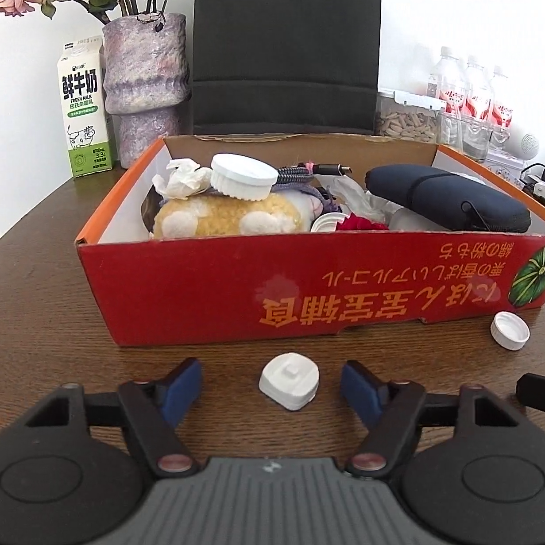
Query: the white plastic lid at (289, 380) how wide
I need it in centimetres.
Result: 2.8cm
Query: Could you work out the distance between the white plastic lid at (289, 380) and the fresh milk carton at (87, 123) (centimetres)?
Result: 49.1cm
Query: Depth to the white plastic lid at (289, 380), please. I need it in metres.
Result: 0.154m
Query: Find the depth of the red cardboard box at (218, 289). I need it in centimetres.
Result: 15.5cm
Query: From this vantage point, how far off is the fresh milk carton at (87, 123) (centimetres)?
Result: 41.0cm
